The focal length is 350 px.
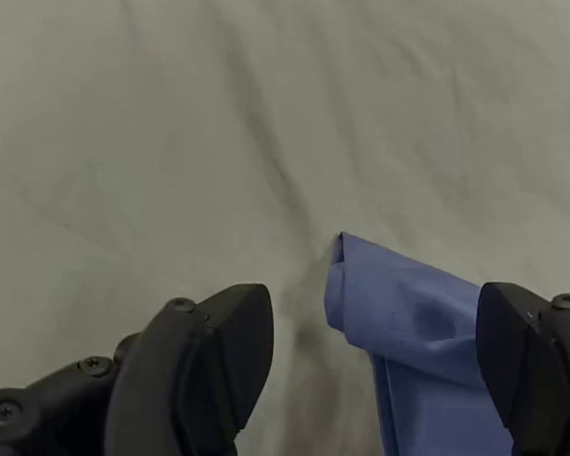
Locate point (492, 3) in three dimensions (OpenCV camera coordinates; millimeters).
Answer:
(167, -182, 206)

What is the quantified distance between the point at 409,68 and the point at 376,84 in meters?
0.027

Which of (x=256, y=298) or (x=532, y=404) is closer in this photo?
(x=532, y=404)

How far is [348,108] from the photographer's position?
0.165 metres

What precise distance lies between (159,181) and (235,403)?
0.099 metres

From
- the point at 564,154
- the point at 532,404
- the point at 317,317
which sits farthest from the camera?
the point at 564,154

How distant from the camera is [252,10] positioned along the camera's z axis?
192mm

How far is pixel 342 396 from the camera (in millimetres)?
121

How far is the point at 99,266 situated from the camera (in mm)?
137

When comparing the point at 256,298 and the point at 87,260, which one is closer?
the point at 256,298

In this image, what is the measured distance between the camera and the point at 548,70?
0.179 metres

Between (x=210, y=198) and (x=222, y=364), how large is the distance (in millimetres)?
79

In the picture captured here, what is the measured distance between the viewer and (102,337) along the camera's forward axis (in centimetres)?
12.8

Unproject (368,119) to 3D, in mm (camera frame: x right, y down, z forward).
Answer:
(41, -53, 162)

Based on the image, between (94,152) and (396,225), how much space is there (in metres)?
0.145

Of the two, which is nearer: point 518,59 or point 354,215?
point 354,215

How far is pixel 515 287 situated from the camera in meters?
0.091

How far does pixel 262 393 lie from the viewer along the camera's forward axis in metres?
0.122

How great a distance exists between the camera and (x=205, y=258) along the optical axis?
139 mm

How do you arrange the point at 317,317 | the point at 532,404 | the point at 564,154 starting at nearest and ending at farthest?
the point at 532,404
the point at 317,317
the point at 564,154

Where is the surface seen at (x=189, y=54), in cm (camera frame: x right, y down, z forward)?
(-5.8, -9.2, 17.7)

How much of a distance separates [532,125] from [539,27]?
13.0 centimetres

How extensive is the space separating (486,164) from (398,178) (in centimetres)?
5.0
